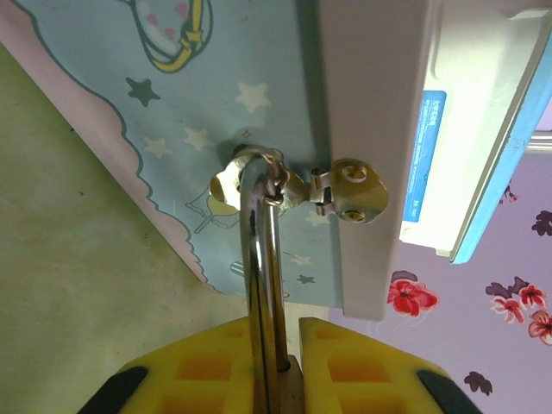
(1) Distance of the spot at pixel [370, 372] from the lens, in centimetres?
Solution: 6.9
(2) Not the pixel distance, the real one: how far is the spot at pixel [462, 265] from the spot at pixel [347, 80], in centimetres?
Solution: 71.5
(3) Estimate depth: the spot at pixel [200, 242]. Use centimetres.
Solution: 11.4
(4) Estimate how far from the lens the spot at pixel [261, 229] is. Use centimetres.
Solution: 6.6
